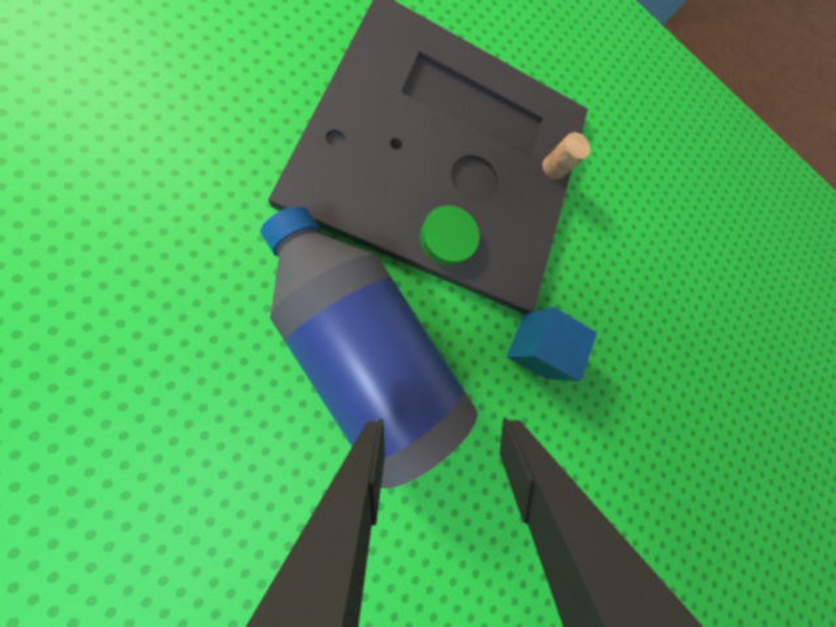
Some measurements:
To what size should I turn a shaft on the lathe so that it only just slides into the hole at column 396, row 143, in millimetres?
9 mm
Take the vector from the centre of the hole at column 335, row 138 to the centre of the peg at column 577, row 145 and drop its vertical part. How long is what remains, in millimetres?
176 mm
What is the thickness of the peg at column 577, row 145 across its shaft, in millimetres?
21 mm
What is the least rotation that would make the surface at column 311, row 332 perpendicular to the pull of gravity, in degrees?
34 degrees
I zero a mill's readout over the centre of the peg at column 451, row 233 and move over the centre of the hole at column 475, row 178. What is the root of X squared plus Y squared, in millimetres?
56 mm
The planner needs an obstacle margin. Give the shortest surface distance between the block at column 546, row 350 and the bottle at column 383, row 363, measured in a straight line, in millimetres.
52 mm
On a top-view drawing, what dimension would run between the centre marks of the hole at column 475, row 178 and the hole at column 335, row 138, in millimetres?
106 mm
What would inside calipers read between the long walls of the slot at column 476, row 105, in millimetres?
43 mm
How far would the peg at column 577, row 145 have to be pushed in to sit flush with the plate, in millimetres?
27 mm
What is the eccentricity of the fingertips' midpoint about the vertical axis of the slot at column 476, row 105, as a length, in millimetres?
239 mm
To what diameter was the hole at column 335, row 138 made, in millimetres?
13 mm
